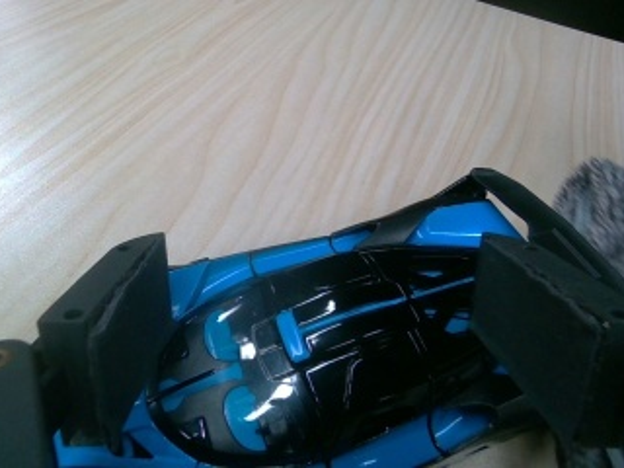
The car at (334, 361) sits 95 mm from the camera.
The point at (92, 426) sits 62 mm from the camera.
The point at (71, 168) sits 156 mm from the camera.
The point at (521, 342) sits 77 mm from the camera.
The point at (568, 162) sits 205 mm from the camera.
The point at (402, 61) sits 242 mm from the camera.
